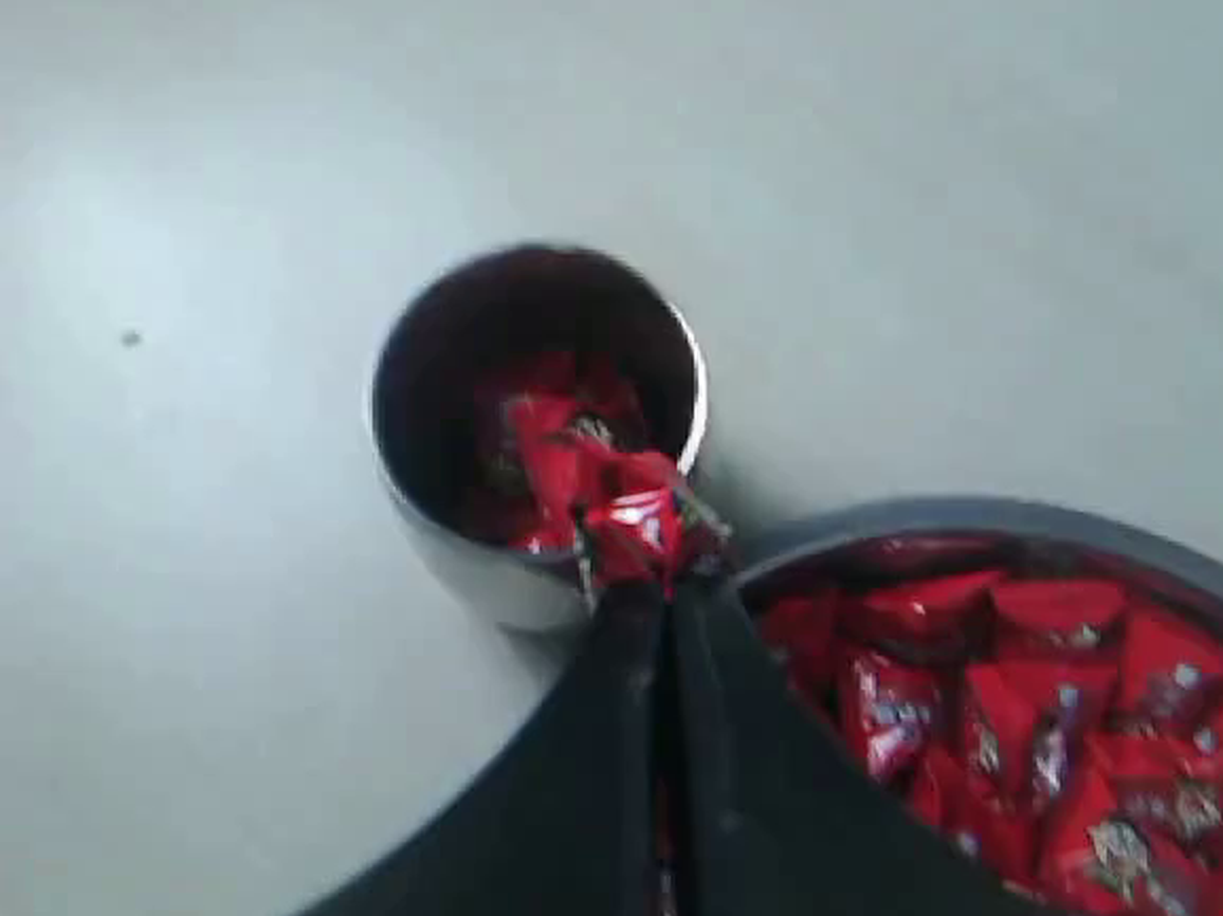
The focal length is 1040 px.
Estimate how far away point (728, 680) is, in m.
0.091
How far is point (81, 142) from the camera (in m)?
0.316
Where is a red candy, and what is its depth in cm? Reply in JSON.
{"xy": [885, 699], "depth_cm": 23.9}
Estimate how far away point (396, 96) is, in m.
0.324
